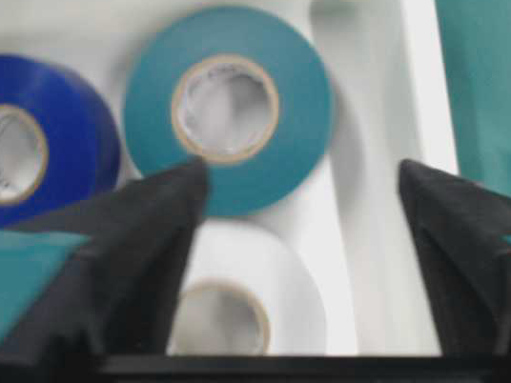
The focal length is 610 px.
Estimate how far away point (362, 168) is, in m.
0.21
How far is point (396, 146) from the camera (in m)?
0.19
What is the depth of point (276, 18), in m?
0.20
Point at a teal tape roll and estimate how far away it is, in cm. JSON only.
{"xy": [250, 42], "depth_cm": 19.6}
